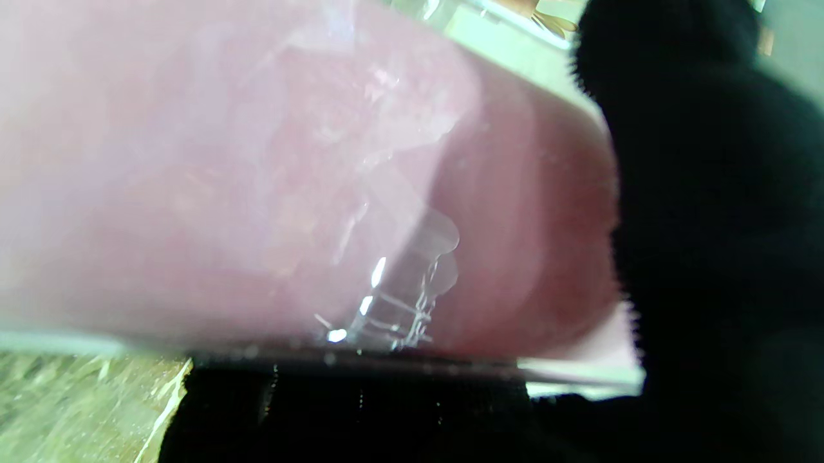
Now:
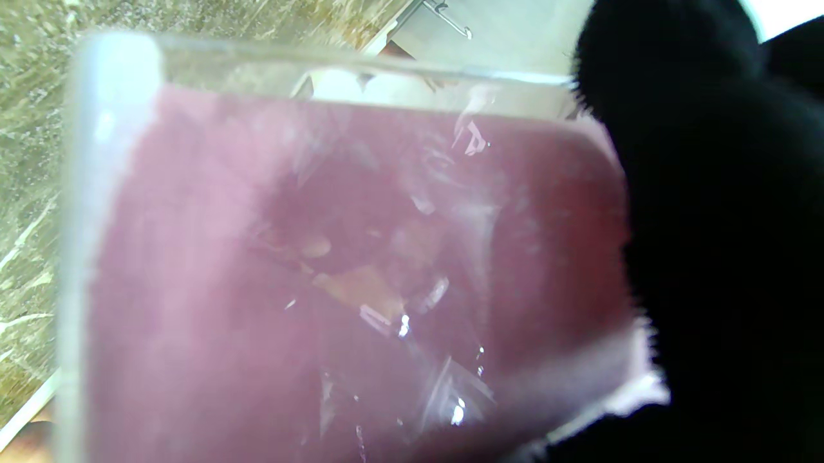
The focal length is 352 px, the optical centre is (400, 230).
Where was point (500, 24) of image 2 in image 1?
out of view
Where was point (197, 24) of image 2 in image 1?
out of view
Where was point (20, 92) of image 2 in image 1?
out of view
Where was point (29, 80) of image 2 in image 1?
out of view
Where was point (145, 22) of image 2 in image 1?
out of view
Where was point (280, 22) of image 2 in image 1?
out of view
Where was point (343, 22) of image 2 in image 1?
out of view
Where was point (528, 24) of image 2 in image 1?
out of view
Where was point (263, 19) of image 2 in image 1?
out of view
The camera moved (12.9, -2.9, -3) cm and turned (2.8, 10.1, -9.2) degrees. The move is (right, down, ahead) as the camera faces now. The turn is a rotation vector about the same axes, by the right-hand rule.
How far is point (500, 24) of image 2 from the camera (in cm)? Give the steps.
Match in image 1: out of view, so can't triangulate
Depth by eye ≈ 80.3 cm
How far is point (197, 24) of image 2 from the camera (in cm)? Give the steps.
Match in image 1: out of view, so can't triangulate
Depth by eye ≈ 21.8 cm
